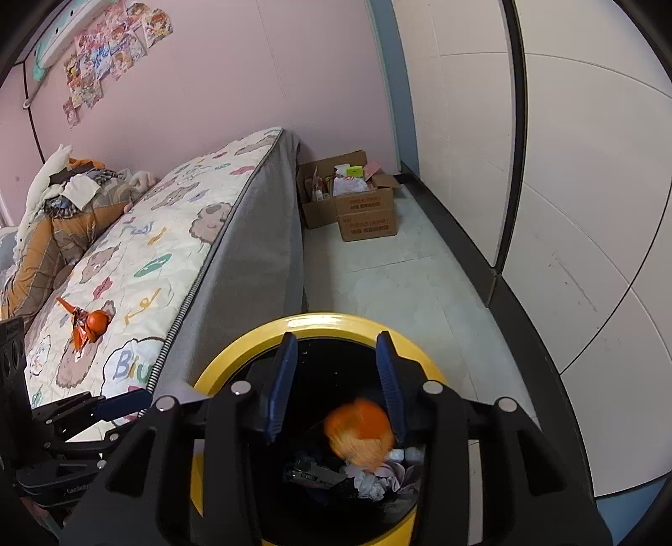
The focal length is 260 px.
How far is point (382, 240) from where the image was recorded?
4.166 feet

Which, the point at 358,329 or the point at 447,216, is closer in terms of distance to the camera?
the point at 358,329

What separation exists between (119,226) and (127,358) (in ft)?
3.192

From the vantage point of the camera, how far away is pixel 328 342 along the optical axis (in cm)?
28.6

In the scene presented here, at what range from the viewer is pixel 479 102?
0.514 m

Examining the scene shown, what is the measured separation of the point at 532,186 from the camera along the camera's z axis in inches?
17.27

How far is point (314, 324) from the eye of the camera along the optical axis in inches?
11.06

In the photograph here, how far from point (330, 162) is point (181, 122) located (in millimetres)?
1058

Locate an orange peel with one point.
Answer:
(359, 430)

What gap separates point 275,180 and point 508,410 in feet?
2.955

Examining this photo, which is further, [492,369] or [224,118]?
[224,118]

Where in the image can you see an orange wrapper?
[79, 332]

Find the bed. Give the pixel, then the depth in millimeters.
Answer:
[176,234], 495 millimeters

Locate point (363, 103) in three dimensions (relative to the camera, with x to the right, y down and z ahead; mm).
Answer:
(159, -1025, 1312)

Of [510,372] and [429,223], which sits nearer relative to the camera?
[510,372]

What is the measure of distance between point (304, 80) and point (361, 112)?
1.319 feet

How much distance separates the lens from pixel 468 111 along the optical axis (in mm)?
583

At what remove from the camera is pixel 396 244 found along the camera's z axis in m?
1.224

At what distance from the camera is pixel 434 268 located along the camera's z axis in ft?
3.468

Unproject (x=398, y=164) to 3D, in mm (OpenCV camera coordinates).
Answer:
(412, -732, 1597)
